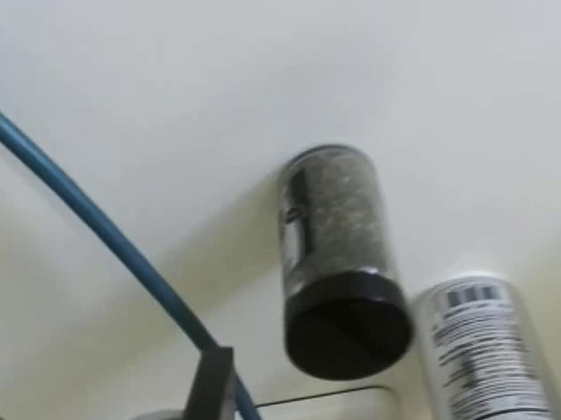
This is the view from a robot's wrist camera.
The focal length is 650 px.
- Planning a pinch grasp: is the container near x=335, y=220 narrower than the 2 centimetres finger gap?
- No
- What's the range from the camera to the container near x=335, y=220? Roughly is fine. Don't use digits.
- Twenty-three centimetres
